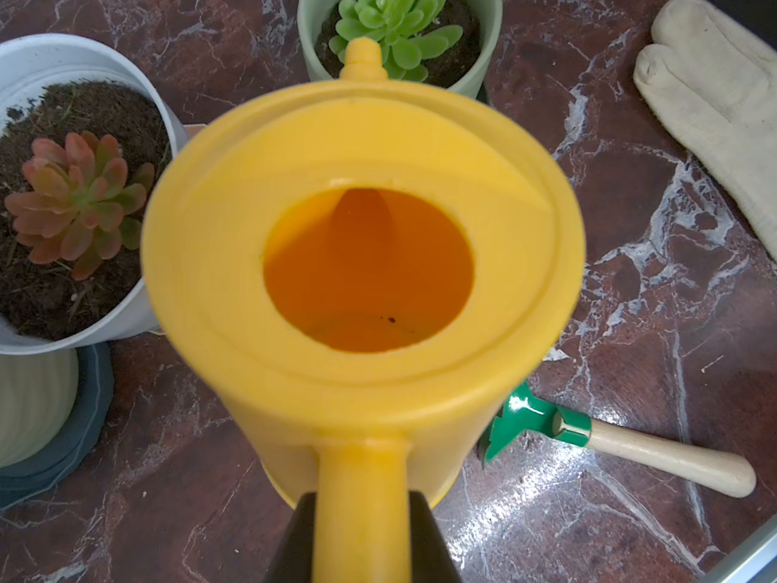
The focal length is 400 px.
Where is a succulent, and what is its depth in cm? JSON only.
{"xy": [73, 225], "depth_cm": 18.3}
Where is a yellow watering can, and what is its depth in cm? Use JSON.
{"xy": [285, 216], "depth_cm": 8.5}
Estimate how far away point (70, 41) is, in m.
0.174
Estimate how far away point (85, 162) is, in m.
0.183
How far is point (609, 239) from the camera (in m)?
0.275
